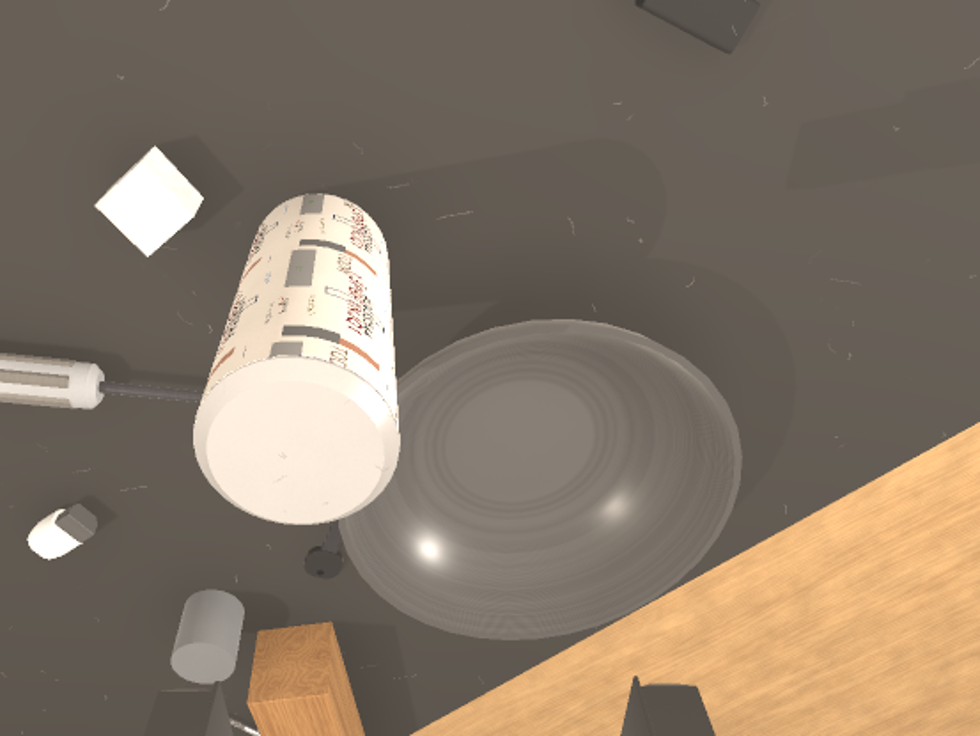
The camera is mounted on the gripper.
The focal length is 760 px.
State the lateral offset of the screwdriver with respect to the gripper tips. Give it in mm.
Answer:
158mm to the left.
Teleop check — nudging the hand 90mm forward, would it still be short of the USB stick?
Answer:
Yes.
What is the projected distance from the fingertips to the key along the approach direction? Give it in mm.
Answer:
216mm.
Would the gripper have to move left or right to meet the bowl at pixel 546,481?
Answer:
Right.
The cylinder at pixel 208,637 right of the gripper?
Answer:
No.
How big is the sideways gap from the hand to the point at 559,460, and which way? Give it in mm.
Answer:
68mm to the right.
